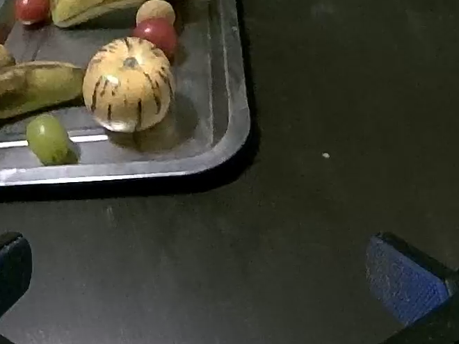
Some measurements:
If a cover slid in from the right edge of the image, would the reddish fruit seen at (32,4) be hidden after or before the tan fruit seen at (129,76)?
after
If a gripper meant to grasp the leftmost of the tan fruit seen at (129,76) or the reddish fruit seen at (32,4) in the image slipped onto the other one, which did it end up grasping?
the tan fruit
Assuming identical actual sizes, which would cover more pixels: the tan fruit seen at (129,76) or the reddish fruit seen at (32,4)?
the tan fruit
